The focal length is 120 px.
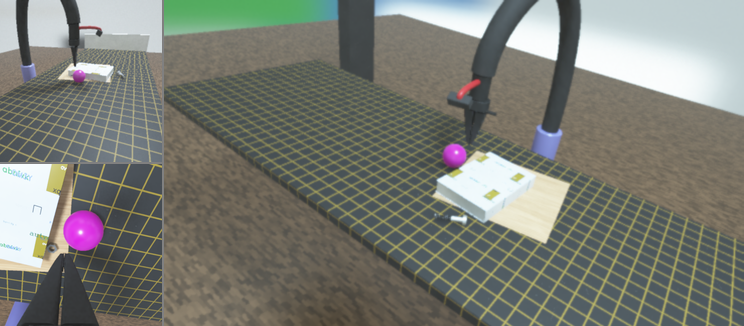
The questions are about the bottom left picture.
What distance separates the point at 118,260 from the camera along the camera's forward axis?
29.3cm

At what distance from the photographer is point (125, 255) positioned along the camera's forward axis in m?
0.289

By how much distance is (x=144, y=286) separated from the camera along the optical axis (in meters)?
0.346

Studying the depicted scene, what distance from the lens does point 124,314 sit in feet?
1.347

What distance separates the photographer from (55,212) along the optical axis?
223 mm

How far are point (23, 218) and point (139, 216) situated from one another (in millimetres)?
206

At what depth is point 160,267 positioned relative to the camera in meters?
0.315

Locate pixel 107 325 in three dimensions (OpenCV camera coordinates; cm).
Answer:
(38.5, 119.5, 191.0)

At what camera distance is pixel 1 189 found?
164 millimetres

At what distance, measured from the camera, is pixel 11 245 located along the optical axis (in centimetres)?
20.9

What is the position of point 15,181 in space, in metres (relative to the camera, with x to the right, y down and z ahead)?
(-0.089, -0.087, 0.161)

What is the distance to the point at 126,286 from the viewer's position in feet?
1.125

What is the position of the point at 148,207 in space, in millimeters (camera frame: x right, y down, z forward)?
(120, -67, 237)
